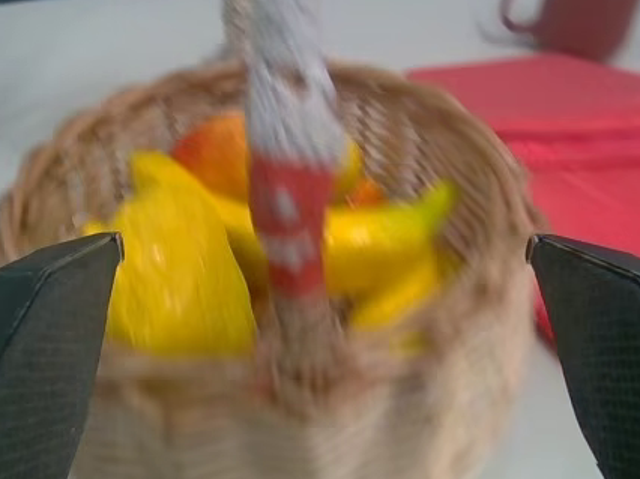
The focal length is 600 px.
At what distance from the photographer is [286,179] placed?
110 millimetres

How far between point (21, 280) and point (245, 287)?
11.4 centimetres

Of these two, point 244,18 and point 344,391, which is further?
point 244,18

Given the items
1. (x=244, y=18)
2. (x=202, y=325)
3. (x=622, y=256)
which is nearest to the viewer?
(x=622, y=256)

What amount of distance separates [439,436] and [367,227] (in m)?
0.071

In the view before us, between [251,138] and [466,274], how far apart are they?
0.085 m

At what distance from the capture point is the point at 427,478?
180 mm

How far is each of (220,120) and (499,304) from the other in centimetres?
14.2

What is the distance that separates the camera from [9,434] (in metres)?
0.061

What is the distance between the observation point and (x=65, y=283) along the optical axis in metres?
0.077

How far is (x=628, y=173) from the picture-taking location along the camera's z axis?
0.372m

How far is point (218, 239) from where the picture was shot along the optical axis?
18.9 centimetres

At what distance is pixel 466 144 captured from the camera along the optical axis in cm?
24.6

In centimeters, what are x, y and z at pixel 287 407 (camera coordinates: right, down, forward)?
(-0.7, 3.8, 13.6)

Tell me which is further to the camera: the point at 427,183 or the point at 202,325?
the point at 427,183

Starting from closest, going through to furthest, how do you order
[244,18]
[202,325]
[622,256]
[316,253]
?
[622,256]
[316,253]
[202,325]
[244,18]

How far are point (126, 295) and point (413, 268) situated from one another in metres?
0.102

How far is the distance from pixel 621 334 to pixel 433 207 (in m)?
0.143

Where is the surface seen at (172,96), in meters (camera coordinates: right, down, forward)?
(-0.067, -0.065, 0.265)

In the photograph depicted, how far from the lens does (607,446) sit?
3.19 inches

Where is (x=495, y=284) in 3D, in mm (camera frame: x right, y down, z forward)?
(47, 12, 163)

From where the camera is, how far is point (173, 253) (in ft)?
0.594

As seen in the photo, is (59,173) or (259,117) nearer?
(259,117)
